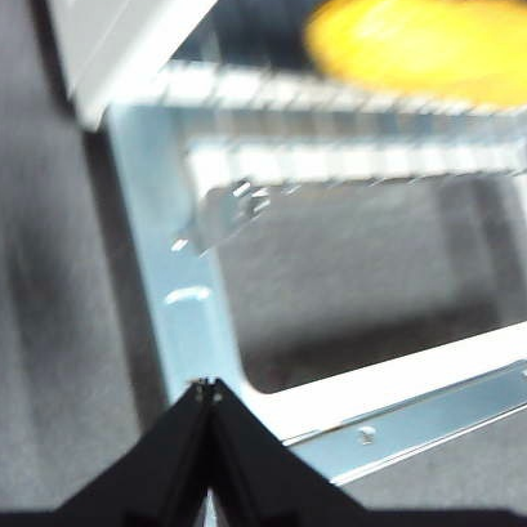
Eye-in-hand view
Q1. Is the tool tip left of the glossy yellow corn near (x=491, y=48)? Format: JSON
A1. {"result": true}

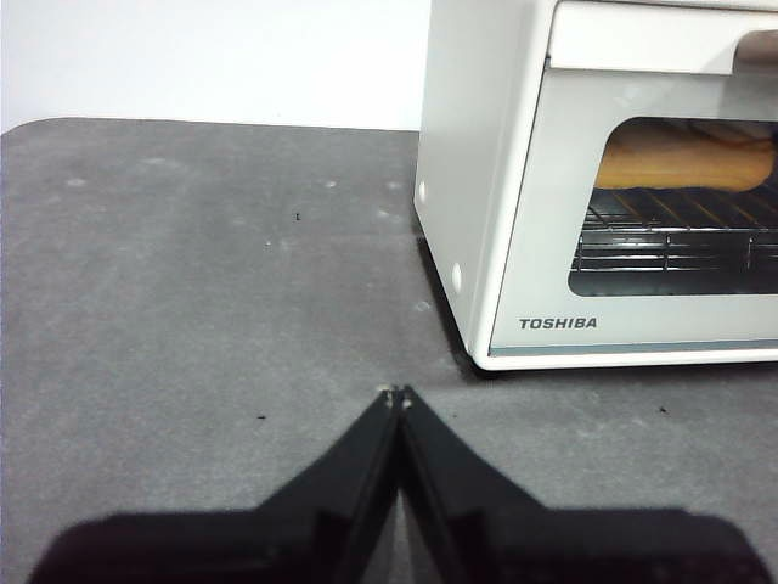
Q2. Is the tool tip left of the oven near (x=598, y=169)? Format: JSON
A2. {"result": true}

